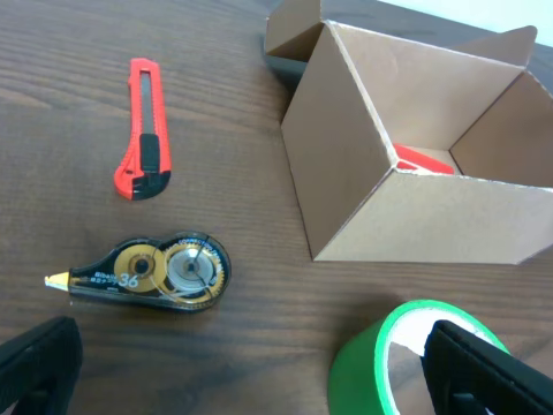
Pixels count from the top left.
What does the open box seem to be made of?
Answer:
Cardboard
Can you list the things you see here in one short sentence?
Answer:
I see a red utility knife, a correction tape dispenser, a green roll of tape and an open box with something red inside, all on a wooden surface, plus dark gripper fingers at the edge.
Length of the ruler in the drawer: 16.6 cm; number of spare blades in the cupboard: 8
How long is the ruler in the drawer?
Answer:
16.6 cm
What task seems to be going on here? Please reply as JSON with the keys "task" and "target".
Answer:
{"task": "possibly picking up items and putting them in a container", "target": "open cardboard box"}
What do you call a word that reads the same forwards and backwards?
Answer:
It is called a palindrome.
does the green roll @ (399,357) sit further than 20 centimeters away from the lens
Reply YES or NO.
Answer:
YES
